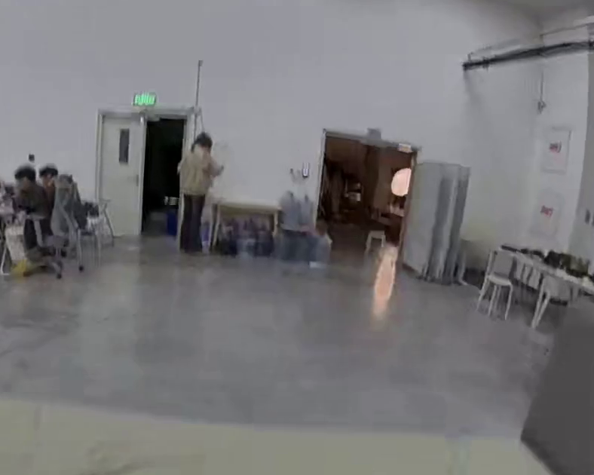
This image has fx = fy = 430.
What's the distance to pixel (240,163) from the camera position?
22.4 feet
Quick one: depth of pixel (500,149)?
25.1 feet
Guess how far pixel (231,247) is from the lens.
20.8 feet
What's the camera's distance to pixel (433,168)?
21.9 feet
